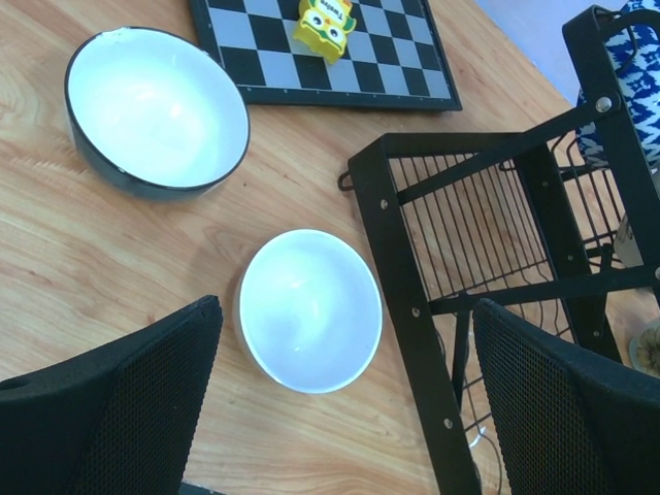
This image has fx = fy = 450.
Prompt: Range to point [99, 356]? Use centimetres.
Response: approximately 9.4 centimetres

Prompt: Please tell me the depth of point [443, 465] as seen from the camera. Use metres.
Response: approximately 0.366 metres

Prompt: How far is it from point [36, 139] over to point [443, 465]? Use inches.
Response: approximately 15.4 inches

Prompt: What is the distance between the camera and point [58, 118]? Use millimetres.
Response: approximately 313 millimetres

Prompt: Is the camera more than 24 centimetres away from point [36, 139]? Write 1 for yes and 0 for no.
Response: 1

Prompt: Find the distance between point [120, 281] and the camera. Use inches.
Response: approximately 12.1 inches

